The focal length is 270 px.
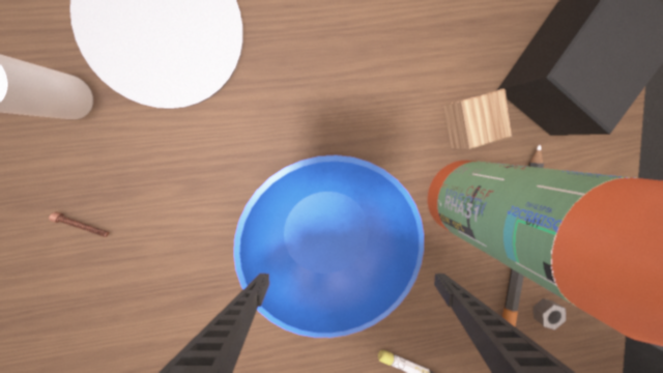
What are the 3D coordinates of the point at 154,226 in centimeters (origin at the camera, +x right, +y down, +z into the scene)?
(-11.6, 2.6, 18.0)

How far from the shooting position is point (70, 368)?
188 mm

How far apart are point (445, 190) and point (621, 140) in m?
0.159

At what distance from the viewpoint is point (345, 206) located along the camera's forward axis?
18.9 cm

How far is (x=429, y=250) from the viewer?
207mm

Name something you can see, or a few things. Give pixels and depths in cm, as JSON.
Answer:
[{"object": "bolt", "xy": [70, 222], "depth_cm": 16.9}, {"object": "bottle", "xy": [565, 234], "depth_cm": 9.8}, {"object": "cylinder", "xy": [41, 91], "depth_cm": 13.1}, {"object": "coaster", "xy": [161, 47], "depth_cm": 16.0}, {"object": "bowl", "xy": [330, 246], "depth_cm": 19.2}, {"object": "block", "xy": [478, 120], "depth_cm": 17.1}]

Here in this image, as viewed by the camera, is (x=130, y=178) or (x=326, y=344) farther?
(x=326, y=344)

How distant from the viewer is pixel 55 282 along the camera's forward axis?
178mm

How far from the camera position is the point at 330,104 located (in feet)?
0.593

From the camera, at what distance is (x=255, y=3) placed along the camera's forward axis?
16.6cm

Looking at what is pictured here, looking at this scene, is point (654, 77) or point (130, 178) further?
point (654, 77)

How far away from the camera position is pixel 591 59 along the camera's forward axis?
153 mm

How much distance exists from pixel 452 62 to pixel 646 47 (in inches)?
4.05

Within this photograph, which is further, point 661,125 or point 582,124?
point 661,125

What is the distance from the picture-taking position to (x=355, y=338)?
0.693 feet

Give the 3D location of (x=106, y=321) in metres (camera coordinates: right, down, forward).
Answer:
(-0.153, 0.092, 0.186)

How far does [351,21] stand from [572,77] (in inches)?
5.19

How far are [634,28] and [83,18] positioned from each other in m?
0.309
